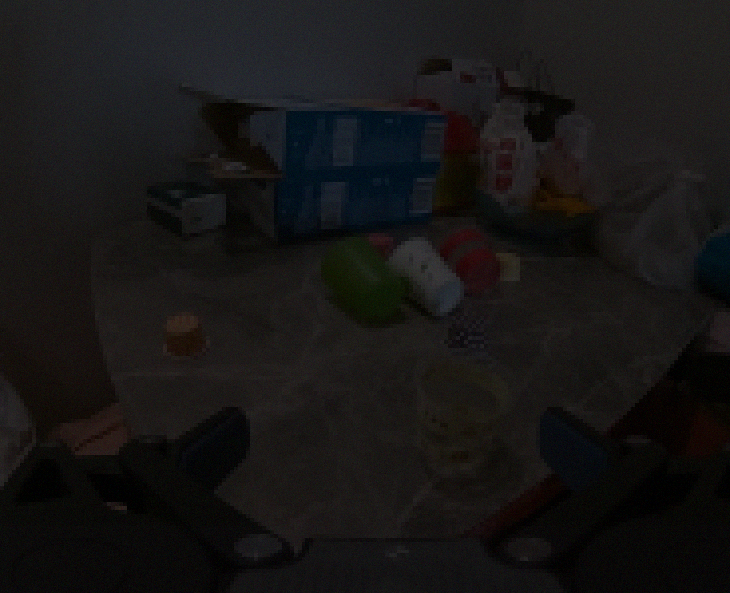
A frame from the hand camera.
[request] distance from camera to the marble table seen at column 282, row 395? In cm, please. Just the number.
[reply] 39.1
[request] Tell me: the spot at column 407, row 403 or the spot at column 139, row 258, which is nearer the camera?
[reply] spot at column 407, row 403
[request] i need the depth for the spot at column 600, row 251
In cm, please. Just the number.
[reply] 73.2
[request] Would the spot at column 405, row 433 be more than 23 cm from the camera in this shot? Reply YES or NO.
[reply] YES
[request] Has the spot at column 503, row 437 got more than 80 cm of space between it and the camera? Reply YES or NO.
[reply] NO
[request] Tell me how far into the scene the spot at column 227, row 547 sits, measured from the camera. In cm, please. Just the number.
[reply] 5.9
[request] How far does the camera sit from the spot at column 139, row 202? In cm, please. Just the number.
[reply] 75.5
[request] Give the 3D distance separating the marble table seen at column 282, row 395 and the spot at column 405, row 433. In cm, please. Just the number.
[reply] 11.3
